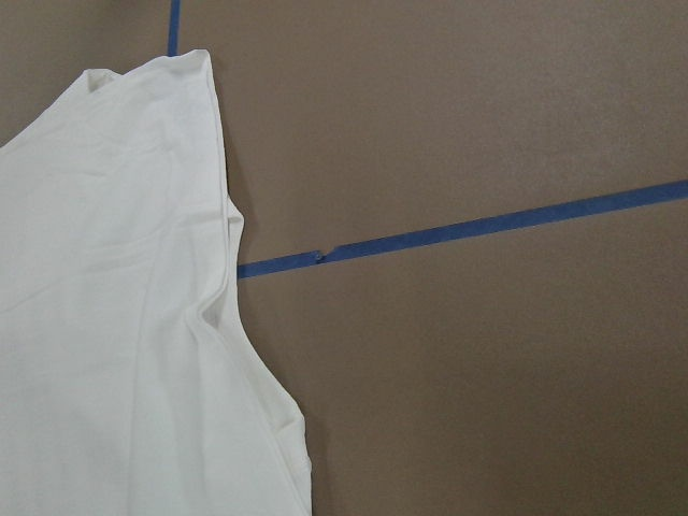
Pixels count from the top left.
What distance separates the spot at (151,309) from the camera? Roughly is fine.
From where the picture was taken, the spot at (151,309) is about 0.35 metres away.
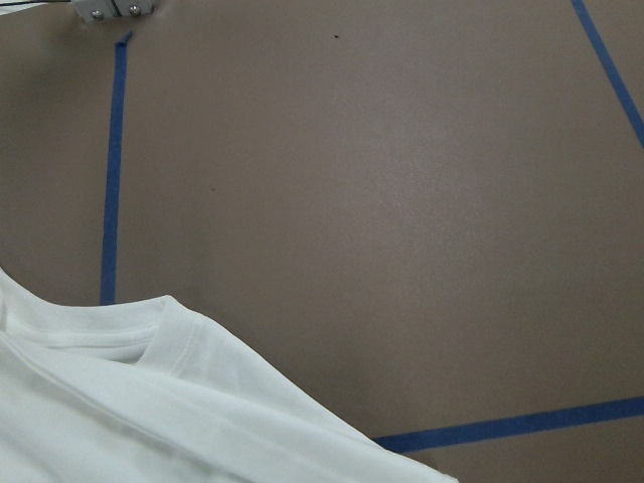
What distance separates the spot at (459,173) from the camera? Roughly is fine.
From where the picture was taken, the spot at (459,173) is about 0.34 metres away.
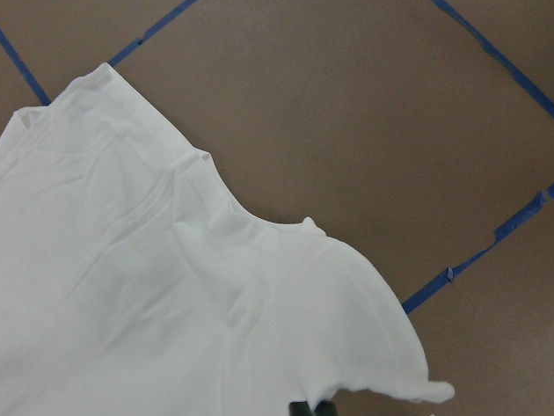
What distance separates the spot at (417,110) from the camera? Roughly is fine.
From where the picture was taken, the spot at (417,110) is about 0.40 metres away.
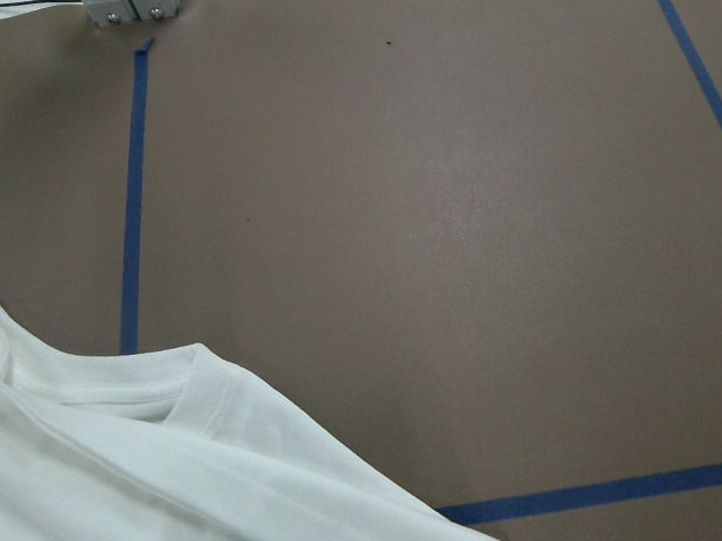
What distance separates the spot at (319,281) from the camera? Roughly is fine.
From where the picture was taken, the spot at (319,281) is about 0.32 metres away.
